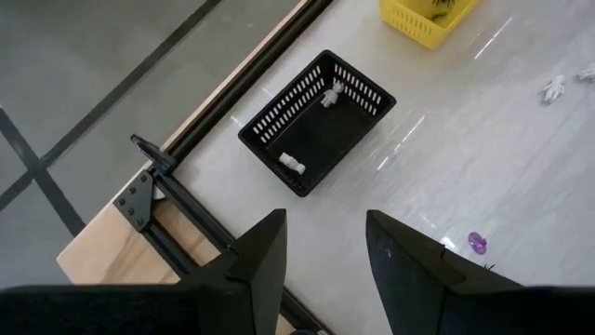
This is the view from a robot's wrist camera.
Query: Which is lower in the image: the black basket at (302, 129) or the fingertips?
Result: The fingertips are lower in the image.
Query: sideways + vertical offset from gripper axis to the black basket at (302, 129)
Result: To center the black basket at (302, 129) on the tool axis, the gripper moves 0.008 metres left and 0.030 metres down.
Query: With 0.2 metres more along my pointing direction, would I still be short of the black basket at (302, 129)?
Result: Yep
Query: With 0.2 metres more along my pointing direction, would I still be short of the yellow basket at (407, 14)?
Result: Yep
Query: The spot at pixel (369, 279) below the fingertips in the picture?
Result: Yep.
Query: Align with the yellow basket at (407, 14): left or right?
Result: Compared with the jaws, the yellow basket at (407, 14) is off to the right.
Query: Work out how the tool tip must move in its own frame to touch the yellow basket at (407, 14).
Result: Measured from the fingertips in the gripper frame, the yellow basket at (407, 14) lies 0.124 metres right, 0.112 metres up and 0.324 metres forward.
